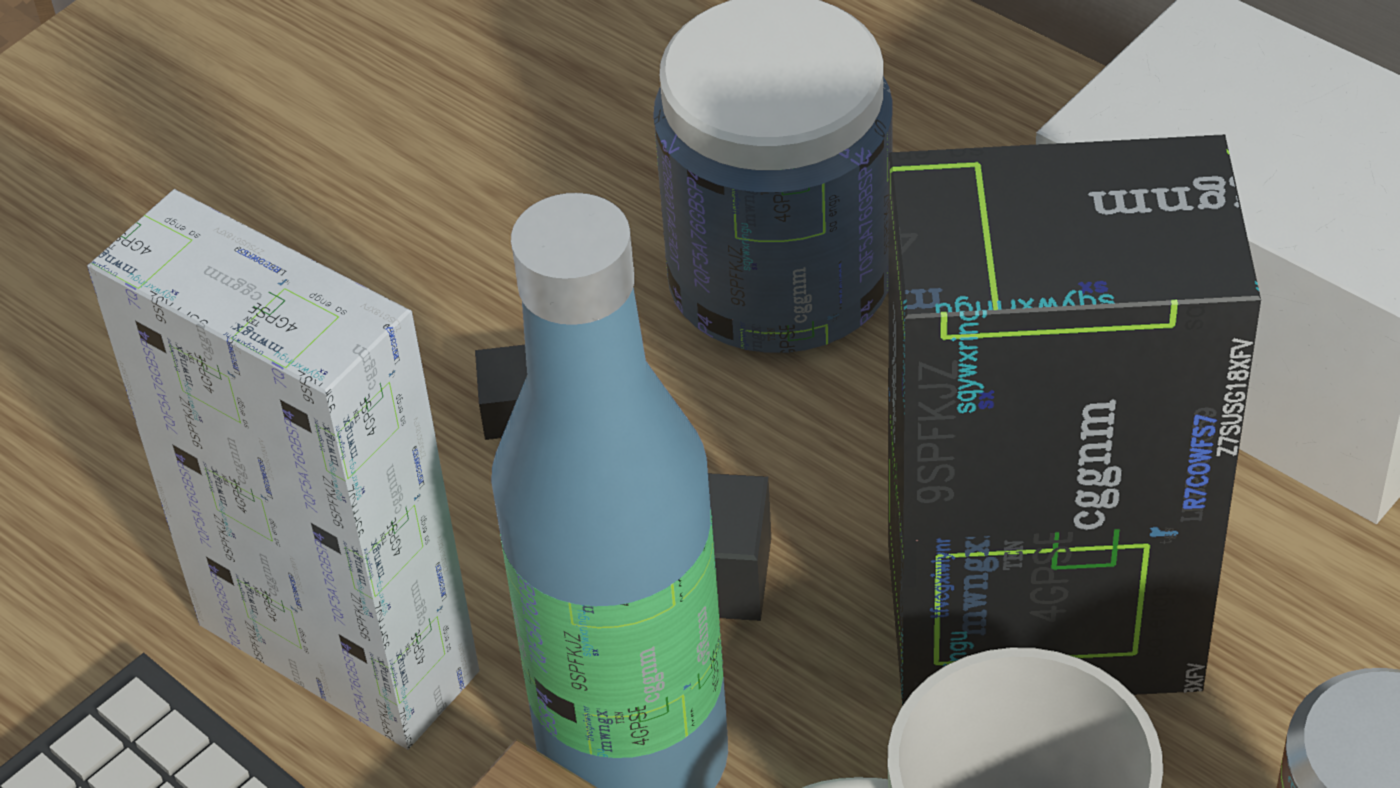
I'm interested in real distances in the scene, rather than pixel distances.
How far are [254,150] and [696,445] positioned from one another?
359 mm

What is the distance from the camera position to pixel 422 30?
1.11 metres

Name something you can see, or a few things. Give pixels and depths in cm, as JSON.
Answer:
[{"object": "bottle", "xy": [606, 521], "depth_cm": 74.8}, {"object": "box", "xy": [292, 461], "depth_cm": 79.1}]

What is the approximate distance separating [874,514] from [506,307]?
163mm

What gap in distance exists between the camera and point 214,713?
0.88m

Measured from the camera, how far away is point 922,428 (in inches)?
30.67

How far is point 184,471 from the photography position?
841 millimetres

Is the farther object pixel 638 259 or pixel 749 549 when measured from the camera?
pixel 638 259

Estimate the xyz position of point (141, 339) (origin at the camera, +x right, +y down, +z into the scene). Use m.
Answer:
(-0.160, -0.016, 0.798)

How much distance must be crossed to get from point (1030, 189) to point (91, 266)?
0.27m

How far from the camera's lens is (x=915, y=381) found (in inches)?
30.07

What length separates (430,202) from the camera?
1042mm

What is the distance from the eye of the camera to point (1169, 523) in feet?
2.67

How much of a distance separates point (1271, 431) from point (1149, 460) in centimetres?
14.7

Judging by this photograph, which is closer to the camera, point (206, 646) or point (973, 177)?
point (973, 177)

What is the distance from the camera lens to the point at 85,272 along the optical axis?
1027 millimetres

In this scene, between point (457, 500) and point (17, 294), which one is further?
point (17, 294)

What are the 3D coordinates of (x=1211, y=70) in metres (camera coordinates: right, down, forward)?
(0.170, -0.107, 0.925)
